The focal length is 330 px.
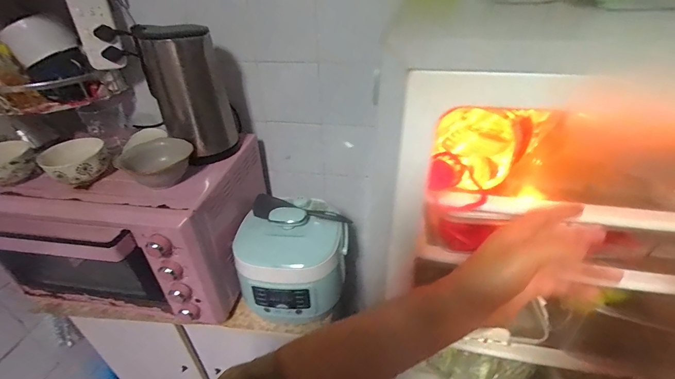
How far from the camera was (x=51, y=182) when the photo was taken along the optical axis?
24.77 inches

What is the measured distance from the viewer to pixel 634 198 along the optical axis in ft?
1.290

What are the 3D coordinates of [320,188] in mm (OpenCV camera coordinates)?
(-48, -2, 943)

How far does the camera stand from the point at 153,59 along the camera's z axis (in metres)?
0.616

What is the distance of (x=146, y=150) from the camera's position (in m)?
0.639

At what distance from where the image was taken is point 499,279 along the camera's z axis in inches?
9.85

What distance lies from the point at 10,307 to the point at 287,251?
674mm

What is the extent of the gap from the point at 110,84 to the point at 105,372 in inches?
34.33

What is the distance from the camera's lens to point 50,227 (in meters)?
0.597

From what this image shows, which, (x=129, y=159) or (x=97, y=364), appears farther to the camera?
(x=97, y=364)

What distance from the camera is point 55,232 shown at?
1.968 ft

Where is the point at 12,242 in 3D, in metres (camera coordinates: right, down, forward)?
(-0.568, 0.093, 0.571)

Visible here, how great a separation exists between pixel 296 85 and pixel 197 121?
0.262 metres

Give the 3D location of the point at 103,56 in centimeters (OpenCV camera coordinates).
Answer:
(-50.8, -28.9, 71.0)

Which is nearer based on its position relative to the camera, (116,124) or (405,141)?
(405,141)

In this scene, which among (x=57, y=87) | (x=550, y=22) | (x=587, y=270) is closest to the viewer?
(x=587, y=270)

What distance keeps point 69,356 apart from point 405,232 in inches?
44.26

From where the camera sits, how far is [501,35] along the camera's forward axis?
0.417 meters

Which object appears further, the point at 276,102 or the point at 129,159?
the point at 276,102

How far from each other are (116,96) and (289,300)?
0.634 metres

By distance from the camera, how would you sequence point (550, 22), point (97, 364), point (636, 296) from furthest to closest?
1. point (97, 364)
2. point (636, 296)
3. point (550, 22)

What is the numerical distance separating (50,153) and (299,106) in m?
0.515

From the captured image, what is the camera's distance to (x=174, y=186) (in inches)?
24.76
